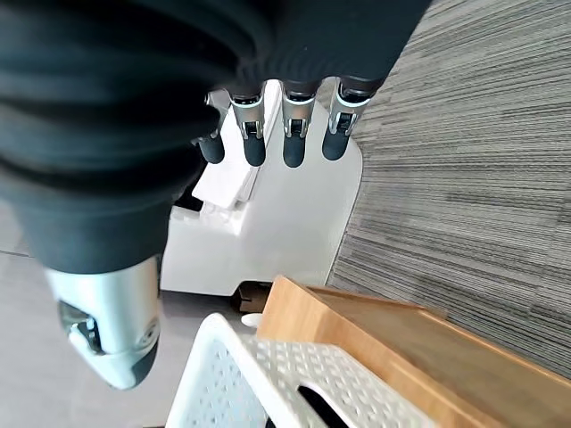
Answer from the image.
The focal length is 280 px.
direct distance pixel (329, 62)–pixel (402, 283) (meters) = 0.838
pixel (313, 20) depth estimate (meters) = 0.061
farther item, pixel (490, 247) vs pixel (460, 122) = pixel (460, 122)
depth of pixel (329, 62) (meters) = 0.076
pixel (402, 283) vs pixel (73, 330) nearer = pixel (73, 330)
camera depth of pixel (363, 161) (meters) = 1.031
